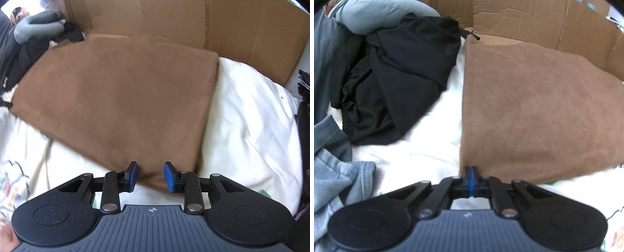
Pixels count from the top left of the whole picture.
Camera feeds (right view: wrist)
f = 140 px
* **lens-to-brown folded cloth at (537, 108) distance:** 18.6 cm
* **the spot at pixel (394, 45) distance from viewpoint:** 17.3 cm
* **distance from camera to the spot at pixel (414, 60):** 18.2 cm
* **estimated depth of the spot at pixel (499, 174):** 15.9 cm
